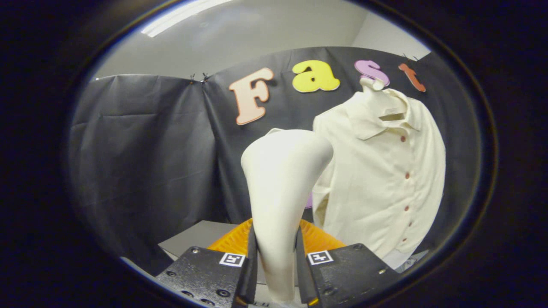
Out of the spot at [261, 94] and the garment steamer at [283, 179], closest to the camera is the garment steamer at [283, 179].
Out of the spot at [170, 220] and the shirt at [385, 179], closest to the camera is the shirt at [385, 179].
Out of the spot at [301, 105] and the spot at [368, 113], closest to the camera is the spot at [368, 113].
